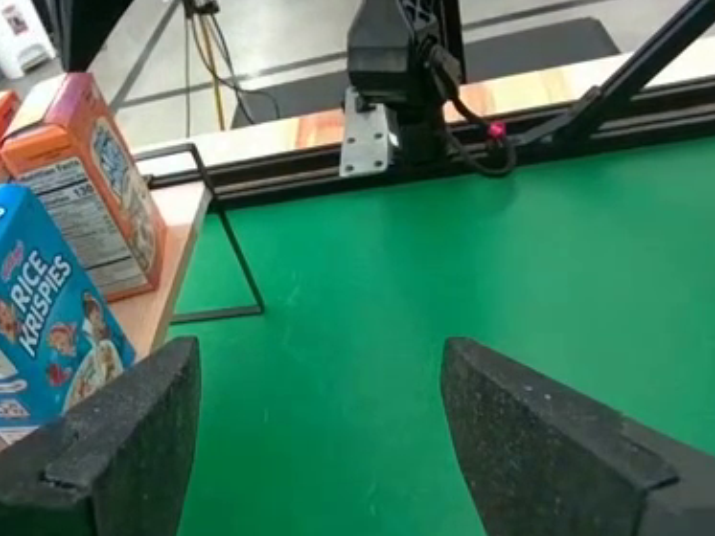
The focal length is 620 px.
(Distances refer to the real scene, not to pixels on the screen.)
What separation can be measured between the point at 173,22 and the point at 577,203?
358.2cm

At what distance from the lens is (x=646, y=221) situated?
551 mm

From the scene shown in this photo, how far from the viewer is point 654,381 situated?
0.443 meters

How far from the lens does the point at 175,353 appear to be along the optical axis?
0.307 feet

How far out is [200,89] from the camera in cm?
287.6

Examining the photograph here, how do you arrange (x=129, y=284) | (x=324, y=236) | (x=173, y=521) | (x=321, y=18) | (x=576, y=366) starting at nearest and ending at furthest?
1. (x=173, y=521)
2. (x=129, y=284)
3. (x=576, y=366)
4. (x=324, y=236)
5. (x=321, y=18)

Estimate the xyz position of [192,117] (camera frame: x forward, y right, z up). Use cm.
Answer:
(268.4, -73.9, 67.3)

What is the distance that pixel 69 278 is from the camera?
0.283m

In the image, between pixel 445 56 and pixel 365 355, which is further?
pixel 445 56

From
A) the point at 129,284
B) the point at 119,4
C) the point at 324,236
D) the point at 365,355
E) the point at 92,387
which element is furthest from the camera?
the point at 324,236

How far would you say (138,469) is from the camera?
0.228 feet

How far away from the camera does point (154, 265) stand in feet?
1.258

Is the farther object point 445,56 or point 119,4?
point 445,56

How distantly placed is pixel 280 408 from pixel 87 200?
0.228 meters

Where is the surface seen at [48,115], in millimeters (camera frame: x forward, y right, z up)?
(310, -165, 82)

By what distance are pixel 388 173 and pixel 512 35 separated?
91.46 inches

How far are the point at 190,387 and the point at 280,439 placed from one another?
0.382 meters

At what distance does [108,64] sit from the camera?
3.358 metres

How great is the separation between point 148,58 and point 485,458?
362.1 centimetres

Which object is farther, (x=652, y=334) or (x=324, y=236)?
(x=324, y=236)

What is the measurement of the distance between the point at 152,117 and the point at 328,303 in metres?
2.514

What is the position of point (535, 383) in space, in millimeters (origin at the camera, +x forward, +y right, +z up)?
(89, 24, -16)

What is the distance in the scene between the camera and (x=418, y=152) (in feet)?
2.088
